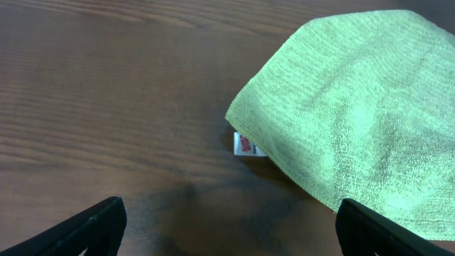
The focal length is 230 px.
Input: How far ahead of the fingertips is the tag, measured along the gripper's pointing direction?
Output: 103 millimetres
Input: is the tag on the gripper's right side
Return a boolean.
Output: true
